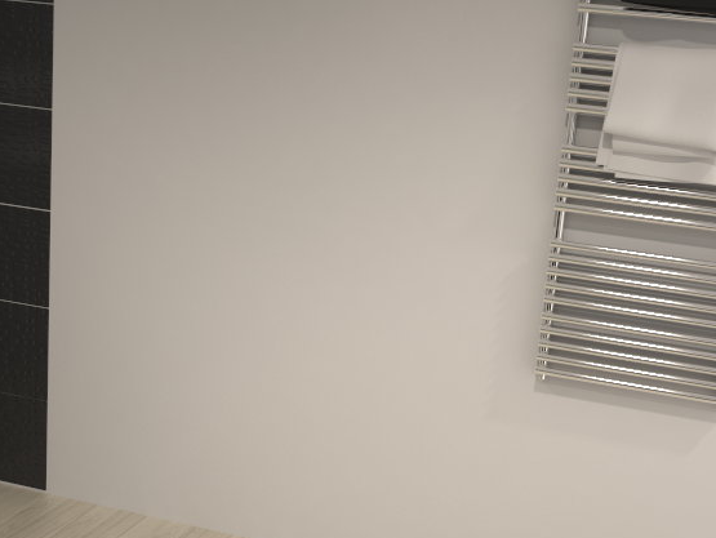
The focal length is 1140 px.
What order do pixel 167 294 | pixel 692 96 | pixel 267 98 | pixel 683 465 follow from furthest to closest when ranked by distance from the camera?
pixel 167 294, pixel 267 98, pixel 683 465, pixel 692 96

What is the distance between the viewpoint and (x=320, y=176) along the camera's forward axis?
293 centimetres

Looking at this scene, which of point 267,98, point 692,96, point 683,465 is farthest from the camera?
point 267,98

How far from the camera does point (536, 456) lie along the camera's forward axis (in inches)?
114

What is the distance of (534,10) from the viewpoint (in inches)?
106

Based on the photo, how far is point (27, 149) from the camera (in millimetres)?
3199

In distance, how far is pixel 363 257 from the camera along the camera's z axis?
2938 mm

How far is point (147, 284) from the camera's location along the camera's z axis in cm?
316

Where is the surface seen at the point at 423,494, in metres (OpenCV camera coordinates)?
(0.17, 0.60, 3.01)

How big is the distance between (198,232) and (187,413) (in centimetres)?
51

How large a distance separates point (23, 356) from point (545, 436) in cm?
152

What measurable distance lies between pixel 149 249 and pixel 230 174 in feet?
1.07

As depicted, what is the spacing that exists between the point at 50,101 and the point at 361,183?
91 centimetres

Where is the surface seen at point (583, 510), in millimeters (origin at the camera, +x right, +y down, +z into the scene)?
(572, 612, 2870)

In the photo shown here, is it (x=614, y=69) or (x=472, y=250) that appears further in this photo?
(x=472, y=250)

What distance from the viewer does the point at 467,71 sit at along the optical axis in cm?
276

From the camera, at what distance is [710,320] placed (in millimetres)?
2642

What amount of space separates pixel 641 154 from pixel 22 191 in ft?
5.60

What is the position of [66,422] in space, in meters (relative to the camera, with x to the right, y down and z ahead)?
(-0.84, 0.44, 3.33)

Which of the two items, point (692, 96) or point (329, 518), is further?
point (329, 518)

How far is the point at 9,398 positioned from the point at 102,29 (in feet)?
3.65

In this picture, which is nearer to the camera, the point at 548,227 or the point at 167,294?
the point at 548,227

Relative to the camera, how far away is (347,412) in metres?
3.04
